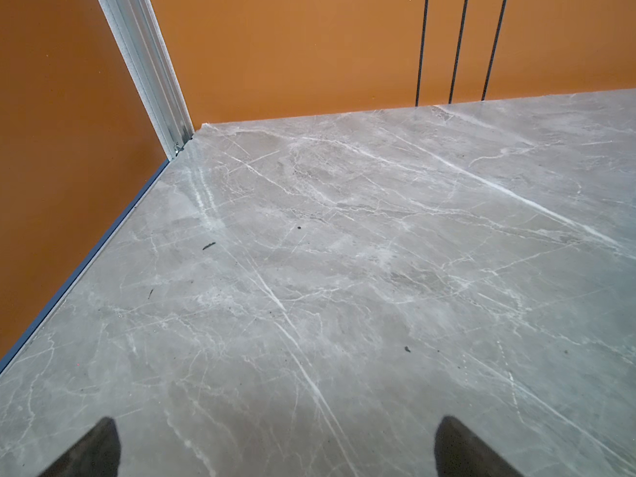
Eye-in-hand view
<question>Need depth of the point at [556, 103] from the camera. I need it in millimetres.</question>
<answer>~370 mm</answer>
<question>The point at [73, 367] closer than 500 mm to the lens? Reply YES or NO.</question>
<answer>YES</answer>
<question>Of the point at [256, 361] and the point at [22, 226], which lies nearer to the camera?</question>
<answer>The point at [256, 361]</answer>
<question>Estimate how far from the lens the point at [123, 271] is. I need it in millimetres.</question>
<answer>~262 mm</answer>
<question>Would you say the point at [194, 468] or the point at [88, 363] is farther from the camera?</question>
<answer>The point at [88, 363]</answer>
